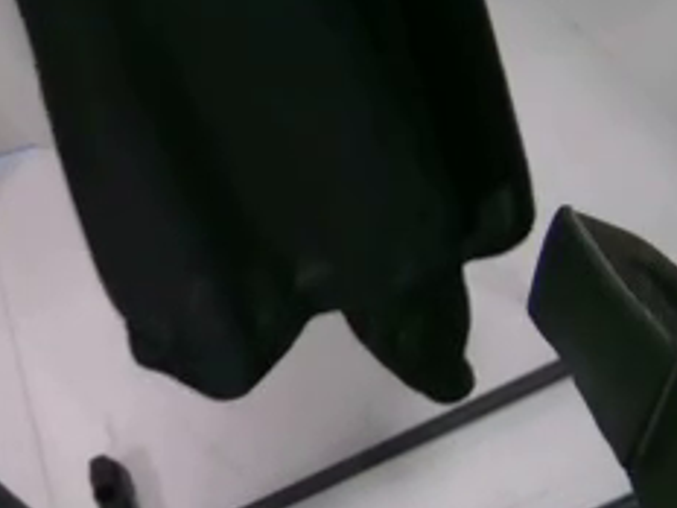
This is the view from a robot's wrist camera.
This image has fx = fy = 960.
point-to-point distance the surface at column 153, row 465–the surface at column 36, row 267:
35.7 centimetres
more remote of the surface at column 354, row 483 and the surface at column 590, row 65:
the surface at column 590, row 65
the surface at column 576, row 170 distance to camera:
112.5 centimetres
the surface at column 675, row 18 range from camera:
122.7 centimetres
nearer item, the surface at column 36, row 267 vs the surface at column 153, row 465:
the surface at column 153, row 465
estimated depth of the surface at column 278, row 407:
100.3 centimetres
